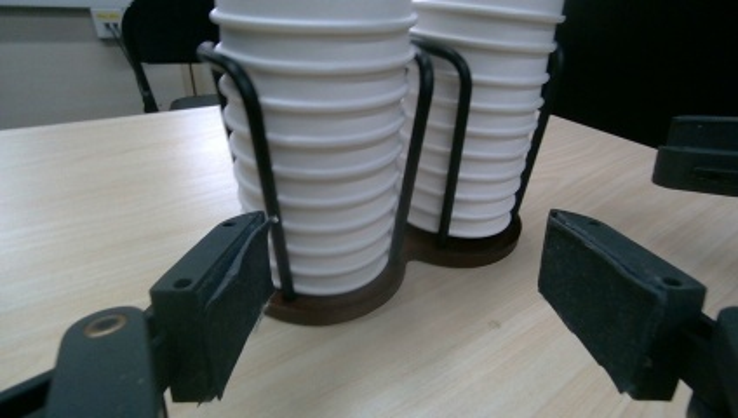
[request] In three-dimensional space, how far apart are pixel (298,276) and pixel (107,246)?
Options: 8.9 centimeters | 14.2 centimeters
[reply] 14.2 centimeters
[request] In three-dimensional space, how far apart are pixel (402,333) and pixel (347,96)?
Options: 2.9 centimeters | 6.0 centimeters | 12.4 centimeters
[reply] 12.4 centimeters
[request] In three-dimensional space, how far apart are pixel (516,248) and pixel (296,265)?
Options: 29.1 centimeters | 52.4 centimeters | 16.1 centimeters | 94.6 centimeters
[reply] 16.1 centimeters
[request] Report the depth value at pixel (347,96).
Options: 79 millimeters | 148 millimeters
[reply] 148 millimeters
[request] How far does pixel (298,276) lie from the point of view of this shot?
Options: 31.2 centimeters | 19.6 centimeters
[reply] 19.6 centimeters
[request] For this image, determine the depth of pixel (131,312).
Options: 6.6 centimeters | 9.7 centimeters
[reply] 6.6 centimeters
